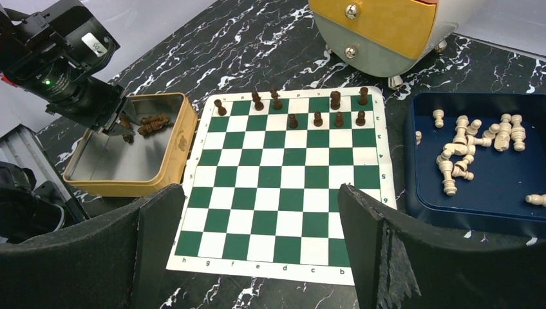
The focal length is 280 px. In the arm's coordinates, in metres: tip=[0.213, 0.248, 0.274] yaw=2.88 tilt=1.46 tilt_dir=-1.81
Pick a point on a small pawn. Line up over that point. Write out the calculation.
Small pawn: at (438, 112)
Where the gripper would land: (306, 278)
Gap right in the image ≈ 0.227 m
Gap up in the image ≈ 0.223 m
Image right, in the arm's axes = (cos(yaw), sin(yaw)) = (cos(2.88), sin(2.88)) = (-0.966, 0.259)
Image up, in the arm's axes = (-sin(yaw), cos(yaw)) = (-0.259, -0.966)
Move = gap right * image right + gap up * image up = 0.227 * (-0.966, 0.259) + 0.223 * (-0.259, -0.966) = (-0.277, -0.157) m
Target = tip + move = (0.213, 0.248) + (-0.277, -0.157) = (-0.064, 0.091) m
Distance to move = sqrt((-0.277)^2 + (-0.157)^2) = 0.318 m
Lined up already (within 0.02 m)? 0.318 >= 0.02, so no
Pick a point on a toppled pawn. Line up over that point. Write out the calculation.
Toppled pawn: at (317, 121)
Where the gripper would land: (306, 278)
Gap right in the image ≈ 0.041 m
Gap up in the image ≈ 0.245 m
Image right, in the arm's axes = (cos(yaw), sin(yaw)) = (cos(2.88), sin(2.88)) = (-0.966, 0.259)
Image up, in the arm's axes = (-sin(yaw), cos(yaw)) = (-0.259, -0.966)
Move = gap right * image right + gap up * image up = 0.041 * (-0.966, 0.259) + 0.245 * (-0.259, -0.966) = (-0.103, -0.226) m
Target = tip + move = (0.213, 0.248) + (-0.103, -0.226) = (0.110, 0.022) m
Distance to move = sqrt((-0.103)^2 + (-0.226)^2) = 0.248 m
Lined up already (within 0.02 m)? 0.248 >= 0.02, so no
